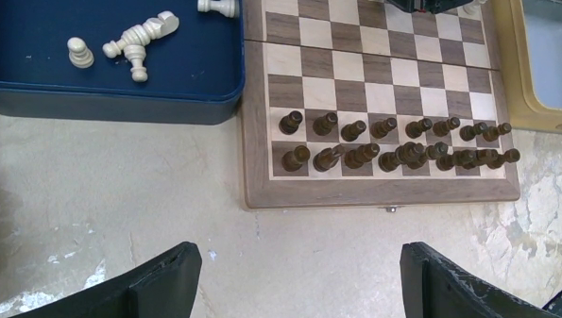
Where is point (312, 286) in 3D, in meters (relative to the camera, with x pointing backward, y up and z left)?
(-0.347, -0.111, -0.028)

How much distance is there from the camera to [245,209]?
34.8 centimetres

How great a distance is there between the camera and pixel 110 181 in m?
0.327

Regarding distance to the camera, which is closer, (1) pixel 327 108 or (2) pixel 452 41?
(1) pixel 327 108

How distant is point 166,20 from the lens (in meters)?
0.352

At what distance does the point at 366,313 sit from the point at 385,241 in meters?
0.069

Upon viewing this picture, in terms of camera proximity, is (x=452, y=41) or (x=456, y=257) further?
(x=452, y=41)

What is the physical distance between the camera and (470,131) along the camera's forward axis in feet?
1.277

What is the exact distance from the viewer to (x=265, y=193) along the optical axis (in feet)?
1.083

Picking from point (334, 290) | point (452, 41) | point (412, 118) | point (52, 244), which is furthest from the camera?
point (452, 41)

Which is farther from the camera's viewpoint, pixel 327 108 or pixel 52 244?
pixel 327 108

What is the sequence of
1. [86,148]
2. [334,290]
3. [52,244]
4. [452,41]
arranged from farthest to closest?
[452,41], [334,290], [86,148], [52,244]

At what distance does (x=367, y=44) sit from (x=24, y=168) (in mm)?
303

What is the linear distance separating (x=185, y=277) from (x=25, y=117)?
0.256m

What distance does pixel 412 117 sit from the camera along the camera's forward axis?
384mm

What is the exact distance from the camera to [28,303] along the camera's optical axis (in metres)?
0.295

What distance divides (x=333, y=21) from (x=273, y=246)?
0.707 feet

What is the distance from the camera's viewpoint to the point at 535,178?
1.449 feet

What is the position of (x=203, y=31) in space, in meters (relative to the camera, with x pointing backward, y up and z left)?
(-0.373, 0.111, 0.067)

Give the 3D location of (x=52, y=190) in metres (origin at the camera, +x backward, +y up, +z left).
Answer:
(-0.316, -0.024, 0.167)

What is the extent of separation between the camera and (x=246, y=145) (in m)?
0.335

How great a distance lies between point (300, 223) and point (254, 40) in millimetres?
163

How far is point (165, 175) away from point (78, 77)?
0.100 meters
